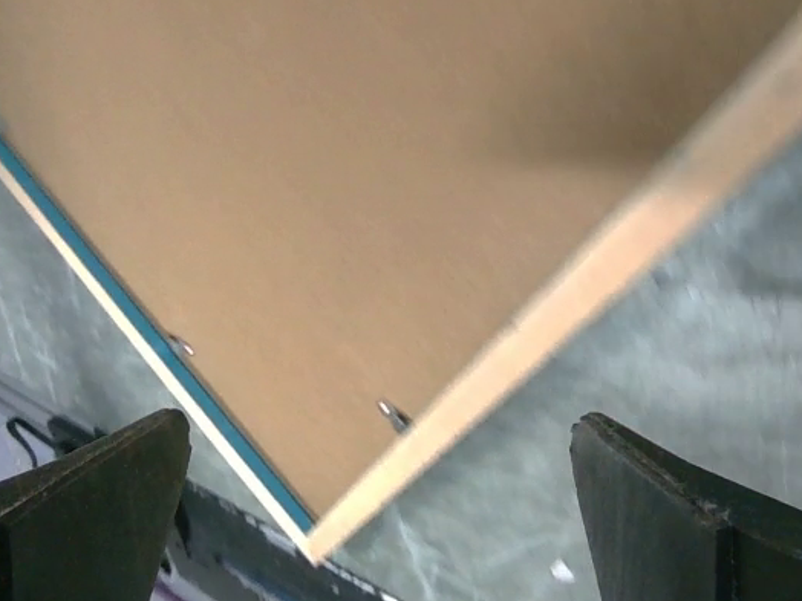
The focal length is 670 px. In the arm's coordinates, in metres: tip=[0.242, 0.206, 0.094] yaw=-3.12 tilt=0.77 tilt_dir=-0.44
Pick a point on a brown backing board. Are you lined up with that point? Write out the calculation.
Brown backing board: at (332, 150)
Spot straight below the gripper: (546, 306)
Error right in the picture ≈ -0.087 m
Error up in the picture ≈ 0.030 m
Picture right, in the arm's axes = (cos(yaw), sin(yaw)) = (cos(-3.12), sin(-3.12)) = (-1.000, -0.022)
Picture up, in the arm's axes = (-sin(yaw), cos(yaw)) = (0.022, -1.000)
Move = error right × picture right + error up × picture up = -0.087 × (-1.000, -0.022) + 0.030 × (0.022, -1.000) = (0.088, -0.028) m
Goal = tip + move = (0.242, 0.206) + (0.088, -0.028) = (0.330, 0.178) m
Distance to move = √(0.088² + (-0.028)²) = 0.092 m
Lined up (within 0.02 m)? 0.092 ≥ 0.02, so no
